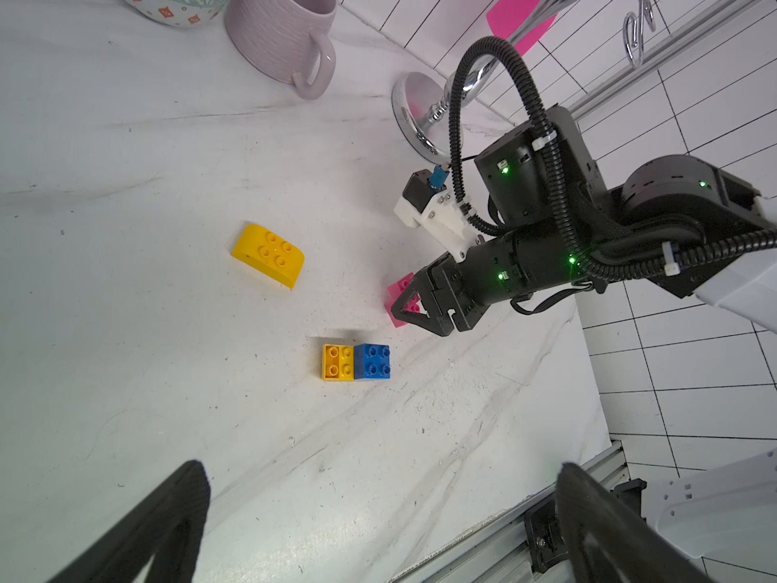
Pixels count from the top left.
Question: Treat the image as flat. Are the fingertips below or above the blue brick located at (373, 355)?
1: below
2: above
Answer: 1

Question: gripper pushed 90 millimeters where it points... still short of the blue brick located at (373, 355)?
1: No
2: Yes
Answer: 2

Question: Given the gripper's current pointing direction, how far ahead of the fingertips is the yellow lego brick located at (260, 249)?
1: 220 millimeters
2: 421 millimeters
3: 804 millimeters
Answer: 1

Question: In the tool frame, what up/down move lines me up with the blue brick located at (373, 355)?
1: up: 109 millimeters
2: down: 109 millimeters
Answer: 2

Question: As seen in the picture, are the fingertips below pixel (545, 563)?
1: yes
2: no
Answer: 2

